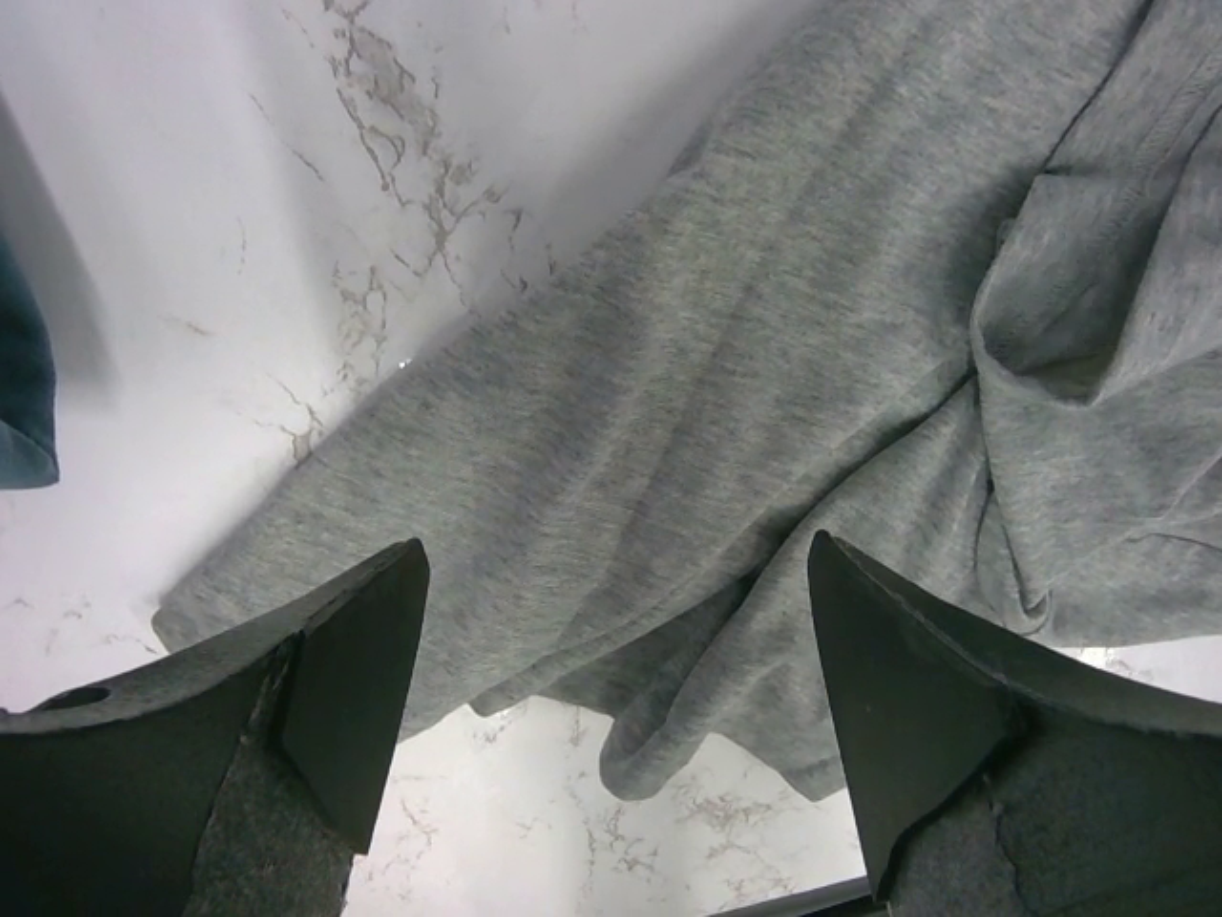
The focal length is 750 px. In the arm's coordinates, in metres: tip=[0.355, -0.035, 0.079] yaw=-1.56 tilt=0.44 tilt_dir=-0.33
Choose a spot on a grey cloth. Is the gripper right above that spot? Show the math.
Grey cloth: pixel (913, 319)
Where the gripper would land: (586, 453)
Gap right in the image: about 0.089 m
Gap up in the image: about 0.027 m
Image right, in the arm's axes = (cos(yaw), sin(yaw)) = (cos(-1.56), sin(-1.56)) = (0.011, -1.000)
Image up, in the arm's axes = (-sin(yaw), cos(yaw)) = (1.000, 0.011)
Move = gap right * image right + gap up * image up = 0.089 * (0.011, -1.000) + 0.027 * (1.000, 0.011) = (0.028, -0.089) m
Goal = tip + move = (0.355, -0.035) + (0.028, -0.089) = (0.383, -0.124) m
Length of the move = sqrt(0.028^2 + (-0.089)^2) = 0.093 m
Lined up (within 0.02 m)? 0.093 >= 0.02, so no
